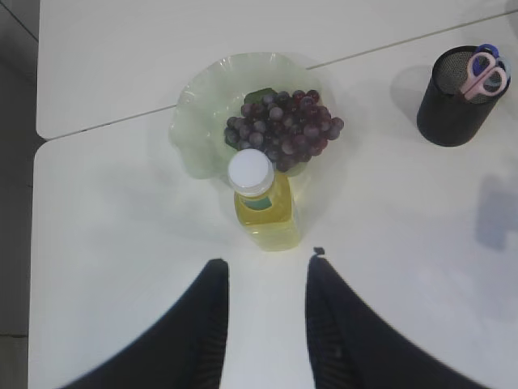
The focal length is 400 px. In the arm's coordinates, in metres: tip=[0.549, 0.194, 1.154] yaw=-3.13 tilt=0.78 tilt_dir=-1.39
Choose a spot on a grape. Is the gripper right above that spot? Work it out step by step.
Grape: at (276, 113)
Where the gripper would land: (315, 338)
Offset right in the image ≈ -0.035 m
Offset up in the image ≈ 0.268 m
Image right, in the arm's axes = (cos(yaw), sin(yaw)) = (cos(-3.13), sin(-3.13)) = (-1.000, -0.012)
Image up, in the arm's axes = (-sin(yaw), cos(yaw)) = (0.012, -1.000)
Move = offset right × image right + offset up × image up = -0.035 × (-1.000, -0.012) + 0.268 × (0.012, -1.000) = (0.038, -0.268) m
New position = tip + move = (0.549, 0.194) + (0.038, -0.268) = (0.587, -0.074) m
Length of the move = √(0.038² + (-0.268)²) = 0.271 m
Lined up (within 0.02 m)? 0.271 ≥ 0.02, so no
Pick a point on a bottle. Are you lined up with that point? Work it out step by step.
Bottle: at (263, 200)
Where the gripper would land: (315, 338)
Offset right in the image ≈ -0.038 m
Offset up in the image ≈ 0.117 m
Image right, in the arm's axes = (cos(yaw), sin(yaw)) = (cos(-3.13), sin(-3.13)) = (-1.000, -0.012)
Image up, in the arm's axes = (-sin(yaw), cos(yaw)) = (0.012, -1.000)
Move = offset right × image right + offset up × image up = -0.038 × (-1.000, -0.012) + 0.117 × (0.012, -1.000) = (0.039, -0.117) m
New position = tip + move = (0.549, 0.194) + (0.039, -0.117) = (0.588, 0.077) m
Length of the move = √(0.039² + (-0.117)²) = 0.123 m
Lined up (within 0.02 m)? 0.123 ≥ 0.02, so no
